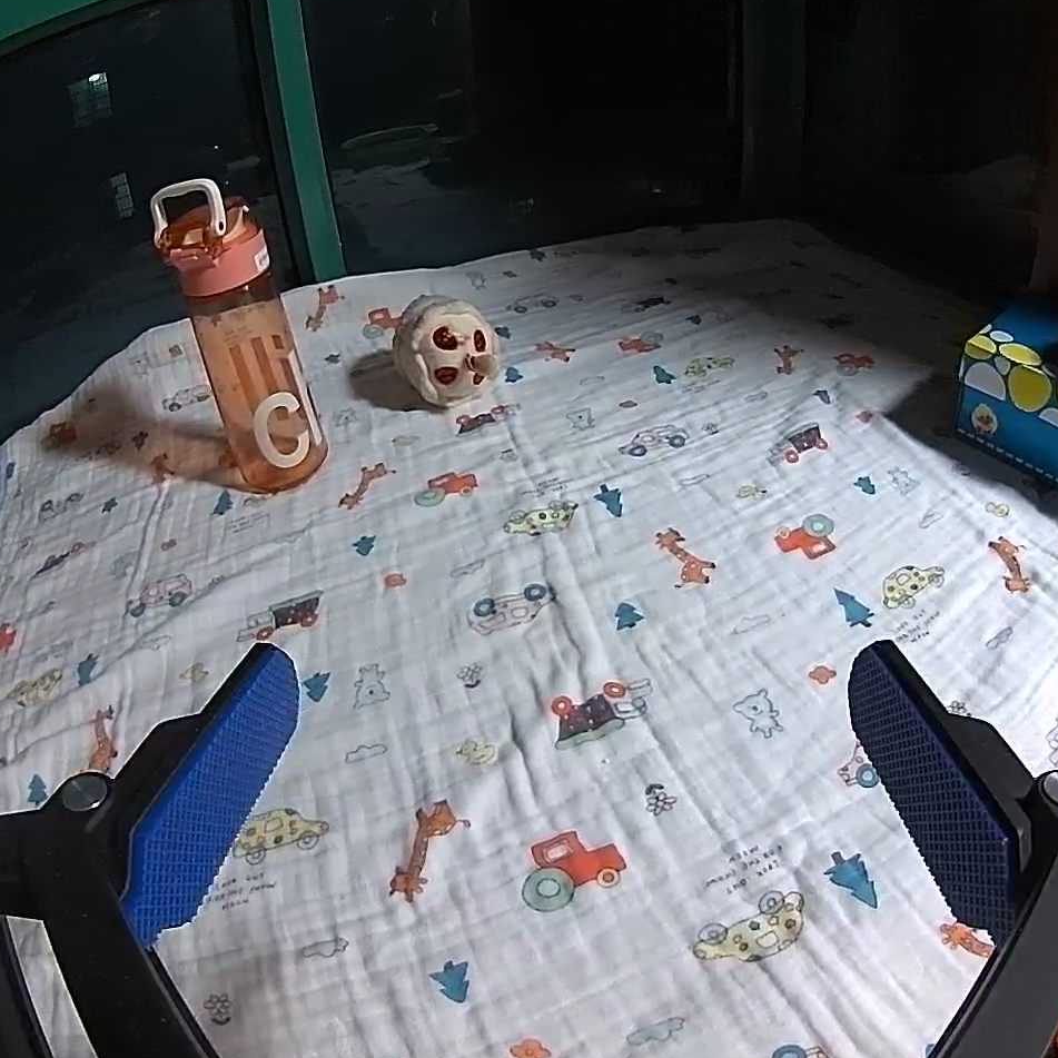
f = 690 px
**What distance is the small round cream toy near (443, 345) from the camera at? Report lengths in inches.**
Roughly 20.7 in

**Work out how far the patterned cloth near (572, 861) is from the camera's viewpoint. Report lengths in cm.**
Roughly 25.7 cm

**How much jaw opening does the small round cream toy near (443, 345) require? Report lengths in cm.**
Roughly 9.3 cm

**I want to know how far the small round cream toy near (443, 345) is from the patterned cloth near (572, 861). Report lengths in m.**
Roughly 0.387 m

